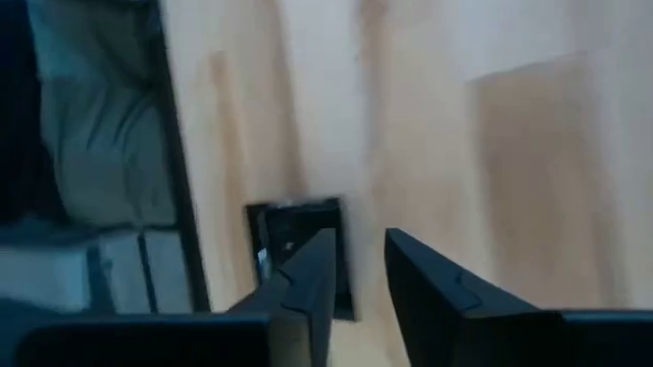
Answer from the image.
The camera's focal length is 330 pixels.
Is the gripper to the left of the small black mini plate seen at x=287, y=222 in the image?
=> no
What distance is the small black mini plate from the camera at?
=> 193 millimetres
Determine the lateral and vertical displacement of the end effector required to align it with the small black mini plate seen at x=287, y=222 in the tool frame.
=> 37 millimetres left, 33 millimetres down
